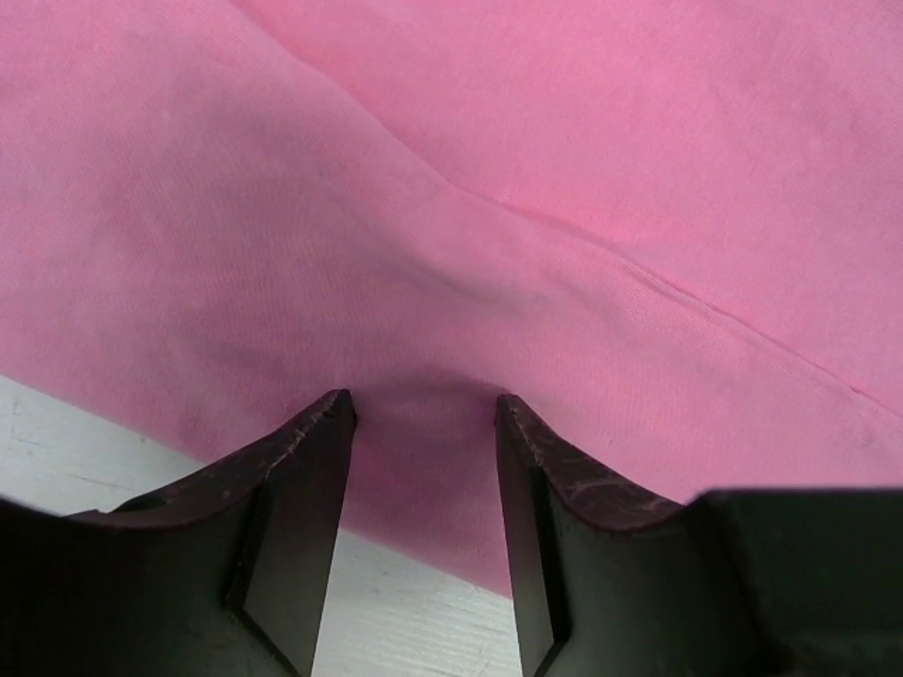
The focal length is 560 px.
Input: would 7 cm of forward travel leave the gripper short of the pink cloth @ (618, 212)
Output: Nope
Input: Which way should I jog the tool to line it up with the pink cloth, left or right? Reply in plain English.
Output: Compared with the jaws, the pink cloth is off to the right.
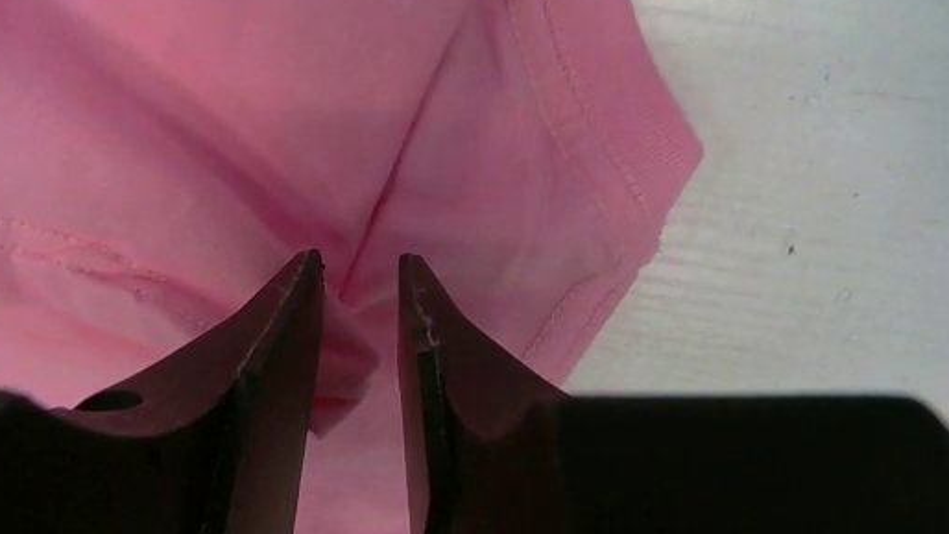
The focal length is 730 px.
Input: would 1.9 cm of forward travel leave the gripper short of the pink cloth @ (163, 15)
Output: Yep
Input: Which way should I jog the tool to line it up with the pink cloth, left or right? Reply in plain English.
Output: Compared with the jaws, the pink cloth is off to the left.
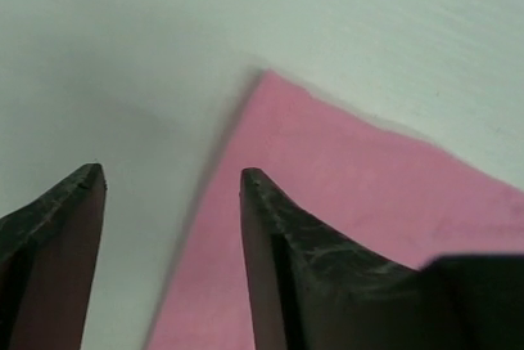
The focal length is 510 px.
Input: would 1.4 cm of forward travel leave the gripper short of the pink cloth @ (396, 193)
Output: Yep
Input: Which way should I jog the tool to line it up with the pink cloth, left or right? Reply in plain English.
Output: Compared with the jaws, the pink cloth is off to the right.
